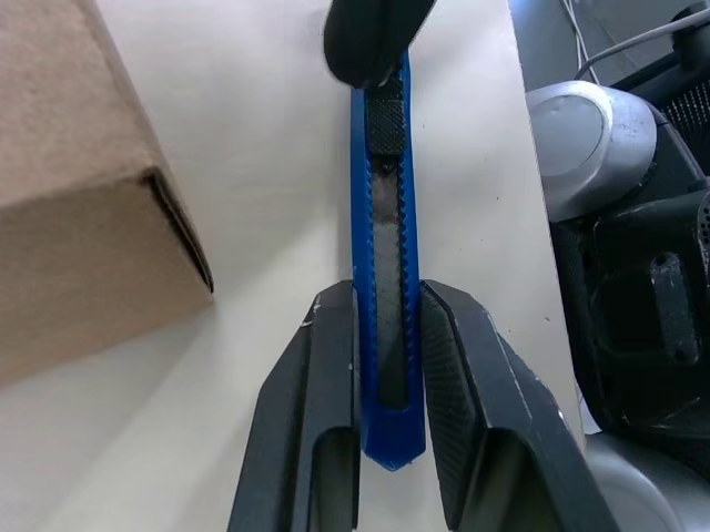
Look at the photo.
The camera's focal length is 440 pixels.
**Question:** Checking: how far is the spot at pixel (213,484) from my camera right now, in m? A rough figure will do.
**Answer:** 0.09

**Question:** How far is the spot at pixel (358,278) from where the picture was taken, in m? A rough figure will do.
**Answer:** 0.10

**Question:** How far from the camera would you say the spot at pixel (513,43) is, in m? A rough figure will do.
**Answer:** 0.15

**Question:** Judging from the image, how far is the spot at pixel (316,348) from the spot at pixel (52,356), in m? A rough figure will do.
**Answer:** 0.06

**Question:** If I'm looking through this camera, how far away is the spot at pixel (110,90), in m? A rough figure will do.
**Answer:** 0.05

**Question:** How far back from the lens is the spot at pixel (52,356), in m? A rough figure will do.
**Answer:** 0.09

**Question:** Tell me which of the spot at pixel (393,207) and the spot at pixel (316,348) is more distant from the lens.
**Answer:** spot at pixel (393,207)

